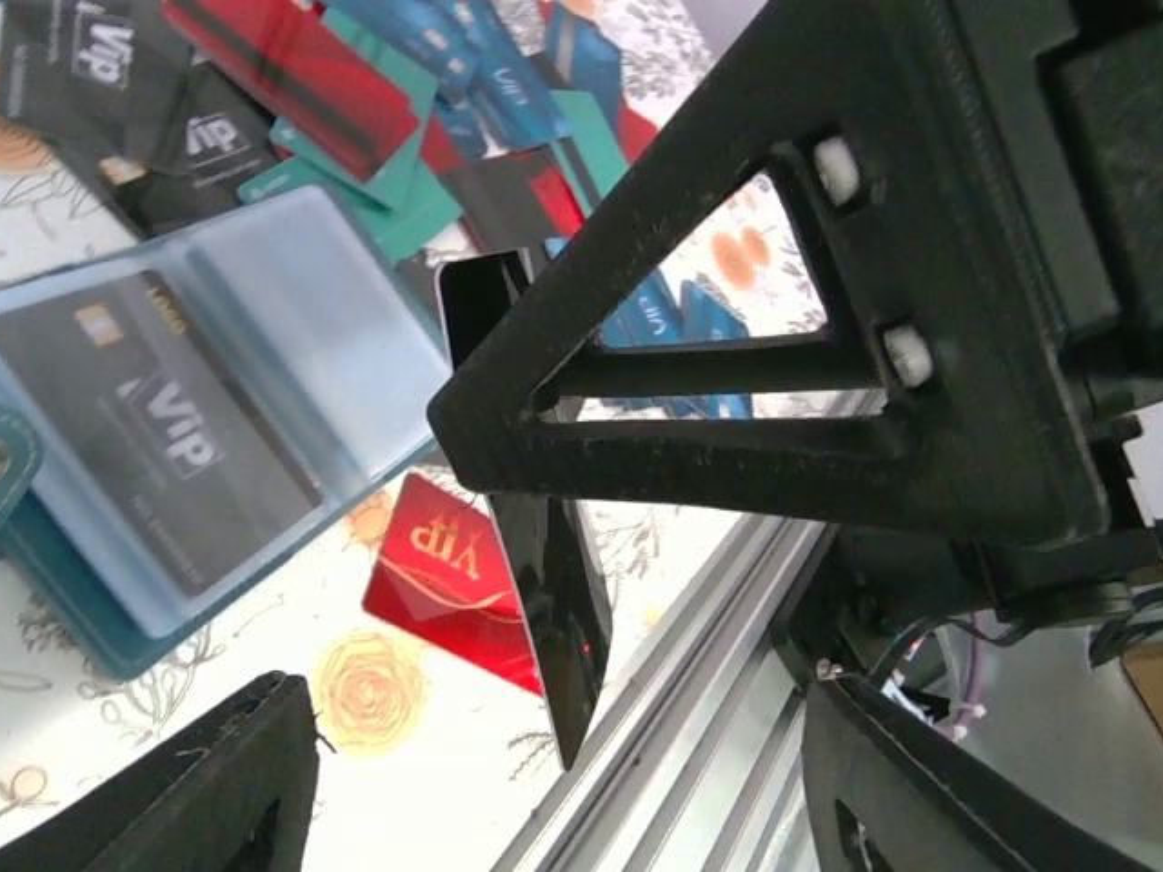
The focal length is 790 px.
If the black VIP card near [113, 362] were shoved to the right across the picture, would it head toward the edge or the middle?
The middle
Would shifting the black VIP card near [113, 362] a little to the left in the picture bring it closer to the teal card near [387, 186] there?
No
